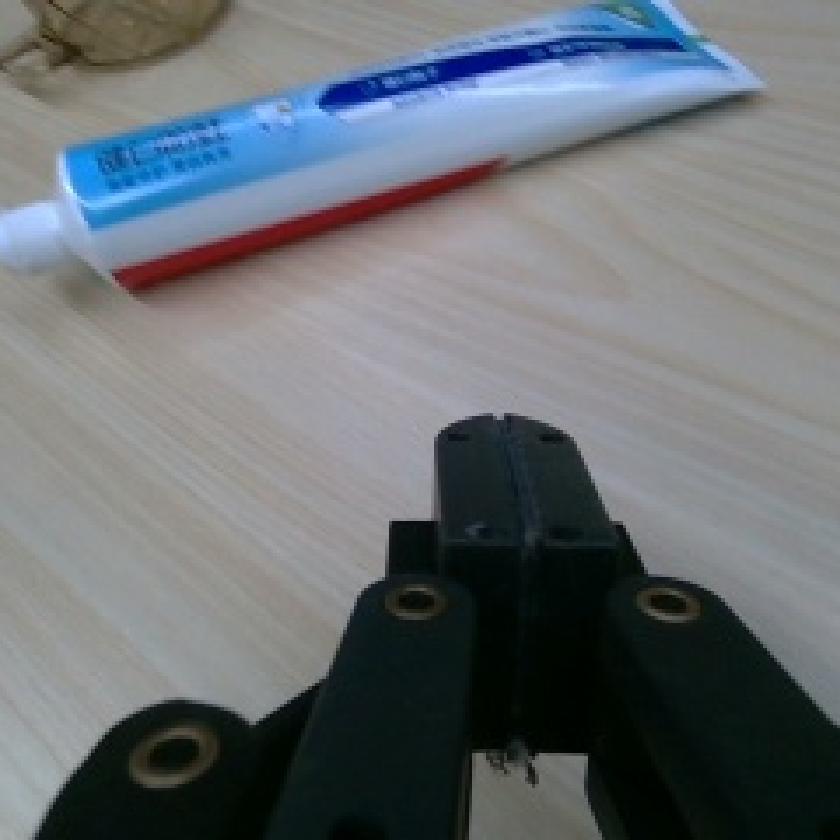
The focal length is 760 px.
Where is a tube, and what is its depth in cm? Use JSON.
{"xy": [383, 134], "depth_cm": 19.5}
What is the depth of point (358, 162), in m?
0.196
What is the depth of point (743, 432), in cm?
16.1
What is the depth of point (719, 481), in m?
0.156
